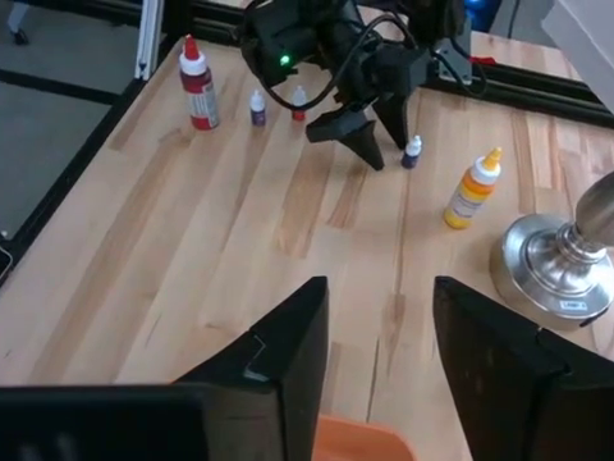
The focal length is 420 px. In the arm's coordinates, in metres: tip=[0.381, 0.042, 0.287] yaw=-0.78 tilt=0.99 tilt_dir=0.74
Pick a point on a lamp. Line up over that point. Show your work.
Lamp: pixel (582, 243)
Going straight down, the gripper lands at: (336, 456)
Error right in the image ≈ 0.226 m
Error up in the image ≈ 0.171 m
Image right, in the arm's axes = (cos(yaw), sin(yaw)) = (cos(-0.78), sin(-0.78)) = (0.711, -0.703)
Image up, in the arm's axes = (-sin(yaw), cos(yaw)) = (0.703, 0.711)
Move = error right × image right + error up × image up = 0.226 × (0.711, -0.703) + 0.171 × (0.703, 0.711) = (0.281, -0.037) m
Target = tip + move = (0.381, 0.042) + (0.281, -0.037) = (0.662, 0.005) m
Distance to move = √(0.281² + (-0.037)²) = 0.283 m
Lined up already (within 0.02 m)? 0.283 ≥ 0.02, so no
